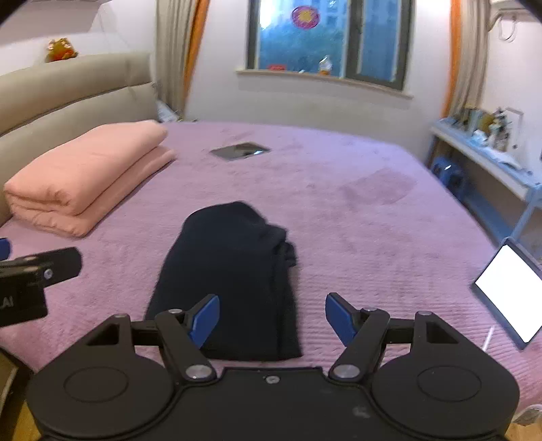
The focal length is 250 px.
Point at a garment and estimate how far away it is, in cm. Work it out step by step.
Location: (226, 253)
Endpoints: (155, 286), (288, 279)
Apparent size = sqrt((288 - 155)^2 + (286 - 279)^2) = 133 px
Actual size: about 24.5 cm
Depth = focal length * actual size / apparent size = 250 * 24.5 / 133 = 46.1 cm
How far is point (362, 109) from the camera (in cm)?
201.9
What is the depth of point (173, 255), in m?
0.459
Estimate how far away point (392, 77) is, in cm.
187.9
